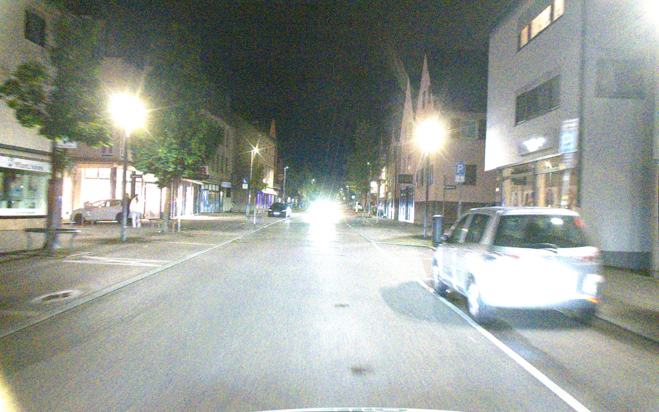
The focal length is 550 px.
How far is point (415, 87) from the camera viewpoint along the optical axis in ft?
158

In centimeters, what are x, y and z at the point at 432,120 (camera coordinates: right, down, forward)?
(676, -546, 3849)

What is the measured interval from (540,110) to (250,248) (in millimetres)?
11566

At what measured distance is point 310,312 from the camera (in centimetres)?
799

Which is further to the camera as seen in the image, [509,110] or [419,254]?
[509,110]

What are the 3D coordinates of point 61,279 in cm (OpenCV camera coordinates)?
(-512, 137, 1037)

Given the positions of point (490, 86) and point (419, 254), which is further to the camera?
point (490, 86)

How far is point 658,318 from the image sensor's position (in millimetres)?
7743

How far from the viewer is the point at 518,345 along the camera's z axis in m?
6.55

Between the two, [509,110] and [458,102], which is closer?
[509,110]

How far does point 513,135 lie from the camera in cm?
2210

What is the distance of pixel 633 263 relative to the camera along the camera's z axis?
1602cm

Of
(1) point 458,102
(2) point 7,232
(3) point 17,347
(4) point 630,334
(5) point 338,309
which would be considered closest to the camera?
(3) point 17,347

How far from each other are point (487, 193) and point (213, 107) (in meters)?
31.9

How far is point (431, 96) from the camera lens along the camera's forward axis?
3898 centimetres

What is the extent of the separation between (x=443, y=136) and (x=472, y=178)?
326cm

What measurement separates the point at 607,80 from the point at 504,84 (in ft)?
14.7

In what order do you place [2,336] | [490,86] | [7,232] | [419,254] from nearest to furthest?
[2,336] → [419,254] → [7,232] → [490,86]

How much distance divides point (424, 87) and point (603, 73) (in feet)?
75.5

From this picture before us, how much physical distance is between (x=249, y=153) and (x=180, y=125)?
4349 centimetres

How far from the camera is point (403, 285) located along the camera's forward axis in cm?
1093

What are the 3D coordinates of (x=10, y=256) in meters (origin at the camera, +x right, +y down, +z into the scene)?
(-7.80, 1.25, 13.30)

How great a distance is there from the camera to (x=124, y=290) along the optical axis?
961 cm
